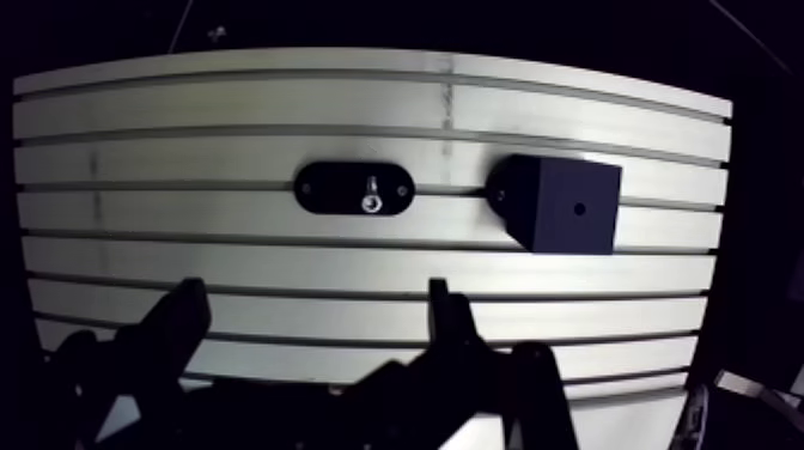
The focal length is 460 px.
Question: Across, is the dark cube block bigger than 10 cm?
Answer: no

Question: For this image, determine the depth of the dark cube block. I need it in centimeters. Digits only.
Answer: 34

